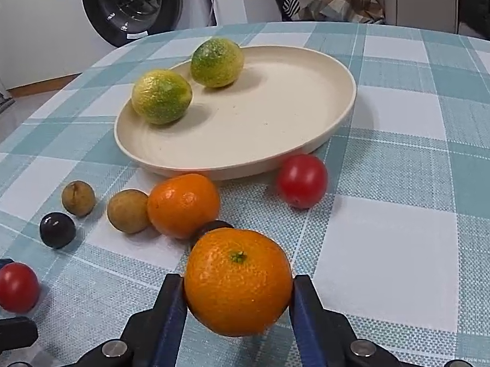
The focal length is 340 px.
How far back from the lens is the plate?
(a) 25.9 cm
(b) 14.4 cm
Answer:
(a)
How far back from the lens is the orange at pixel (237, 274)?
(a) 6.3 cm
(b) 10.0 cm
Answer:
(b)
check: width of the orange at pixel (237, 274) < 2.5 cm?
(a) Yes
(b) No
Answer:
(b)
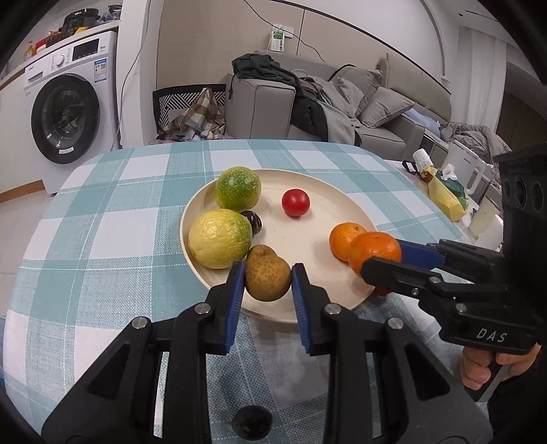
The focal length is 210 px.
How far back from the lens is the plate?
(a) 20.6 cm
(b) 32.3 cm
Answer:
(a)
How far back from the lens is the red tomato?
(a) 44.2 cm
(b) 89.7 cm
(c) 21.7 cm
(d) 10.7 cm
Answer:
(c)
